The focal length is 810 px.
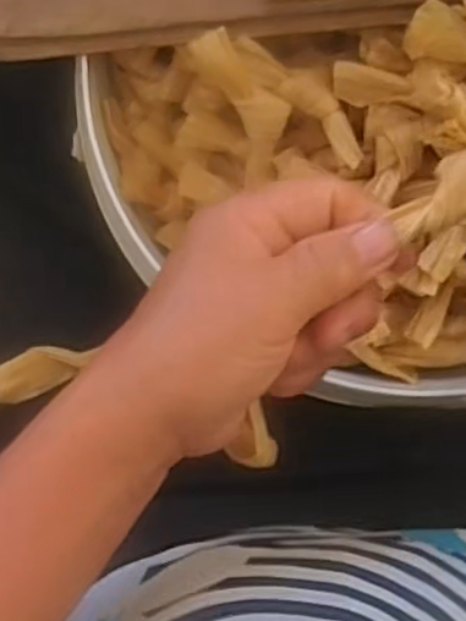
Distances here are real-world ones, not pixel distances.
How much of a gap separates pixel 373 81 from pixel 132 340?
17.0cm

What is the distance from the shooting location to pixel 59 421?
269mm

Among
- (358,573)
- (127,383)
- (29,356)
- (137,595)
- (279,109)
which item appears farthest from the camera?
(29,356)

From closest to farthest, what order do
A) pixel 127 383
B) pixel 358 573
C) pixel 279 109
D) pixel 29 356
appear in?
pixel 127 383 → pixel 358 573 → pixel 279 109 → pixel 29 356

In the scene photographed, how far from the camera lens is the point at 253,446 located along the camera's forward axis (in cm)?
30.5

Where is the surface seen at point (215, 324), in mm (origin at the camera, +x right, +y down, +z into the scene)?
(-6, 4, 262)

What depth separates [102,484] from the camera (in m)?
0.272

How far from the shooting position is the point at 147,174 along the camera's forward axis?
0.408 meters

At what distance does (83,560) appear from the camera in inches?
11.10

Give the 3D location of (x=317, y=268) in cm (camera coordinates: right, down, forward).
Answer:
(2.7, -1.4, 26.8)

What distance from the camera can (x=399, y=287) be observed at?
377mm

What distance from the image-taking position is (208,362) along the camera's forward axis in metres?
0.262

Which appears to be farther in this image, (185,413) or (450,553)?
(450,553)

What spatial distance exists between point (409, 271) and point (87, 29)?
181 mm

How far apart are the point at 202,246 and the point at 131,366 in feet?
0.157

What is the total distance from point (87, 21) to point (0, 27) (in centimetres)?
3.9

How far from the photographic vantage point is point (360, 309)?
0.942 feet

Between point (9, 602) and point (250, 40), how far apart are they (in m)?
0.249

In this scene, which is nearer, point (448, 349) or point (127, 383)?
point (127, 383)

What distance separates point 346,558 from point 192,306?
11.3 cm

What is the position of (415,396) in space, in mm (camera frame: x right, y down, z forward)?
(83, 39, 384)

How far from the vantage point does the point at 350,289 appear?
277 millimetres

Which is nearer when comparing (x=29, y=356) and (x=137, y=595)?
(x=137, y=595)
